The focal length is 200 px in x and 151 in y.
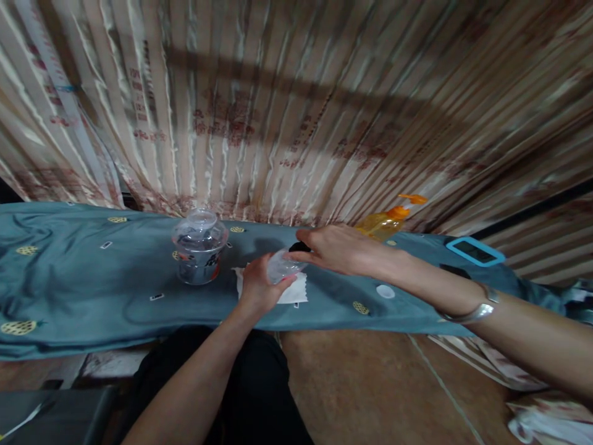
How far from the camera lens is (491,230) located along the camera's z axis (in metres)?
0.94

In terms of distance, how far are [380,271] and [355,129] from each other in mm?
833

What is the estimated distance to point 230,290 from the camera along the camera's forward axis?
39.1cm

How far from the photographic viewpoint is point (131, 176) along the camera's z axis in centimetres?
79.3

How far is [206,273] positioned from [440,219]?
1.48m

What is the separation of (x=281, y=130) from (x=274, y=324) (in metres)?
0.82

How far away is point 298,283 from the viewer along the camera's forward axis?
468 millimetres

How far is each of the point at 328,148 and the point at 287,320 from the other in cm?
84.3

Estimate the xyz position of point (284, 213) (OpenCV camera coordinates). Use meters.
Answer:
(-0.068, -0.060, 1.027)

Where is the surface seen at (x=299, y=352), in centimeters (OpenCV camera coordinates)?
(0.6, 63.3, 72.3)

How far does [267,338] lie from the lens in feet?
1.16

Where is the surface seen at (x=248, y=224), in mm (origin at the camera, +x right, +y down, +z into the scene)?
(-148, 8, 588)

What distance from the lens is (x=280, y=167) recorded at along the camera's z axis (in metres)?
0.88

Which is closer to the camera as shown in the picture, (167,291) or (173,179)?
(167,291)

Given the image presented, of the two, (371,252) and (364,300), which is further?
(364,300)

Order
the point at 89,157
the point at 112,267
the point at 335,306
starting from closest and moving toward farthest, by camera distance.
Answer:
the point at 112,267, the point at 335,306, the point at 89,157

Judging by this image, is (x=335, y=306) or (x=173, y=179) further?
(x=173, y=179)

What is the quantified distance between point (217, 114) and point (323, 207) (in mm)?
690

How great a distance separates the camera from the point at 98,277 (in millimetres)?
306

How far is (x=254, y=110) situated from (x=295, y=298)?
80.4 cm

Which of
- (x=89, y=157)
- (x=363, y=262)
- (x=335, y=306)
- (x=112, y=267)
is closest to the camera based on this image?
(x=363, y=262)

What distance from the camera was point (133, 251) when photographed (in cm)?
37.8

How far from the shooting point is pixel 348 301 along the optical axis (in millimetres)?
489
